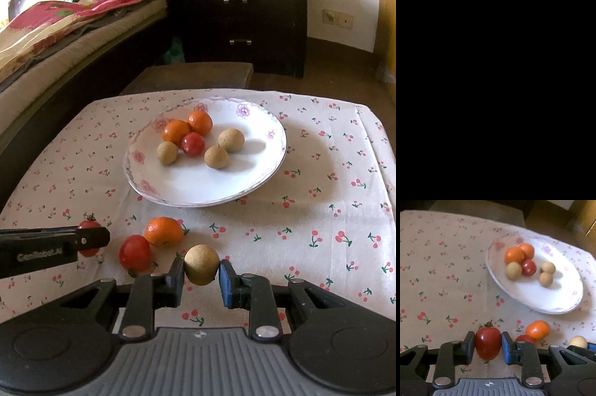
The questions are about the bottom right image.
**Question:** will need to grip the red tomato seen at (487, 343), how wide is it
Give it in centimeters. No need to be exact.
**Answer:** approx. 3 centimeters

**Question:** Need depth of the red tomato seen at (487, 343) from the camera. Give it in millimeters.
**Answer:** approx. 143 millimeters

